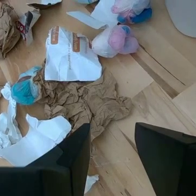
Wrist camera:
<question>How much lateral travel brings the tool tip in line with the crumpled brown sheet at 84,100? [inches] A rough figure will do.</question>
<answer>1 inch left, more or less.</answer>
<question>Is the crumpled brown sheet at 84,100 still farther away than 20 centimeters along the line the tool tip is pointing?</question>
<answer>no</answer>
